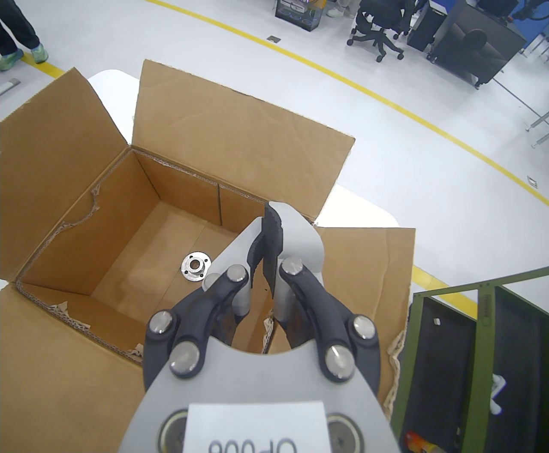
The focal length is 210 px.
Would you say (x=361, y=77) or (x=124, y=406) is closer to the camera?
(x=124, y=406)

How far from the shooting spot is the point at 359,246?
23.7 cm

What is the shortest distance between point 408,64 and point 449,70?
2.334ft

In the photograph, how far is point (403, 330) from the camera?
0.528 feet

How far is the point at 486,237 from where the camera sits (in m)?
1.326

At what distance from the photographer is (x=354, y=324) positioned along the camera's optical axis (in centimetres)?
7.0

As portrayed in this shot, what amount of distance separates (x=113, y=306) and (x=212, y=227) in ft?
0.722

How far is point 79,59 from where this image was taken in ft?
4.844

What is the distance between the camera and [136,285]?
0.368m

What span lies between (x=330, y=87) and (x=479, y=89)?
227.3 centimetres

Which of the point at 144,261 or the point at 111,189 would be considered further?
the point at 144,261

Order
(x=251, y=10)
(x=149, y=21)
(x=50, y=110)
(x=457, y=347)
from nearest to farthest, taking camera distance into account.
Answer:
(x=50, y=110) → (x=457, y=347) → (x=149, y=21) → (x=251, y=10)

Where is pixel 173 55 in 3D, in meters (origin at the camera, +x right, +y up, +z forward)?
(-0.778, 1.347, 1.623)

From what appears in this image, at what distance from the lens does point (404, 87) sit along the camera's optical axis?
194.3 centimetres

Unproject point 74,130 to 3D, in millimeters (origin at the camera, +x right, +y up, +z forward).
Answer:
(-226, 104, 228)

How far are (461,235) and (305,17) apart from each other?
2545 millimetres

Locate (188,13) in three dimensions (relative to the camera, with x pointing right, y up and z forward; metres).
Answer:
(-0.802, 2.080, 1.936)

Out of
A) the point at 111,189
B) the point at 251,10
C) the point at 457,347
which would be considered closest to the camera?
the point at 111,189

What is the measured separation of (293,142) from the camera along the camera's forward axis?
0.265 m

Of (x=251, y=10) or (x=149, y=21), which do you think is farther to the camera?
(x=251, y=10)

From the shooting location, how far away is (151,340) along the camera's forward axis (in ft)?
0.218

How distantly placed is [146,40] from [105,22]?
0.572 metres

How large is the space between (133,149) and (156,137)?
46 mm
